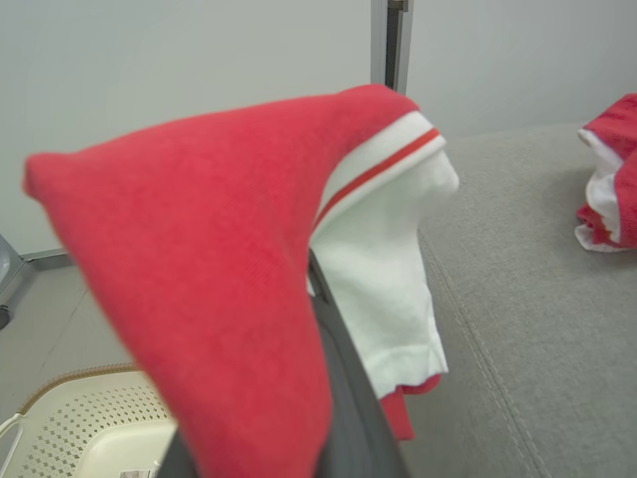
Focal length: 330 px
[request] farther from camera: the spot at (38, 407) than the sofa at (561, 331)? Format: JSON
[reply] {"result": true}
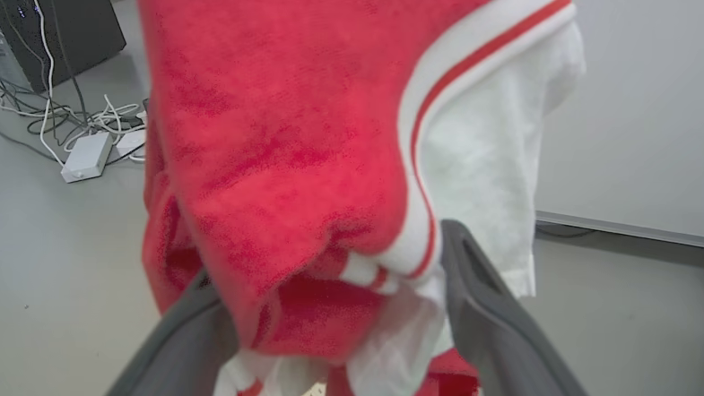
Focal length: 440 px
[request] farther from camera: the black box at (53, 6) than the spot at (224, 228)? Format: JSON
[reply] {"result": true}
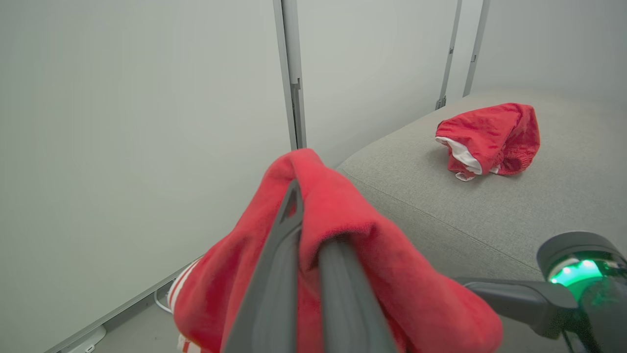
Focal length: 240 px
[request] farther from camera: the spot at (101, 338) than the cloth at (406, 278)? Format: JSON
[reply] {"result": true}
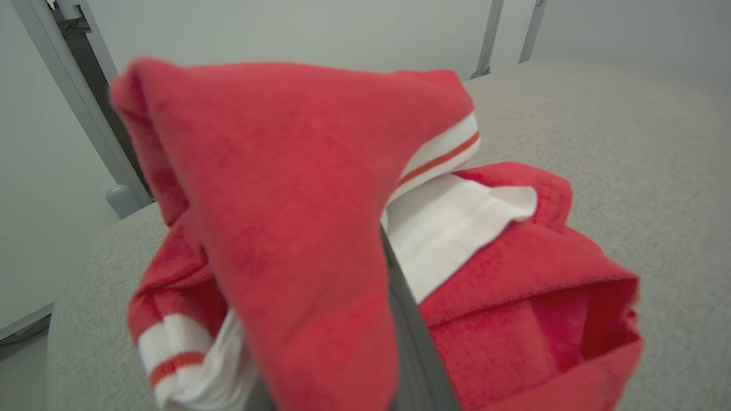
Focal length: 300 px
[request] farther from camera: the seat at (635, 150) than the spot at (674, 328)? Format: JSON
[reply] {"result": true}
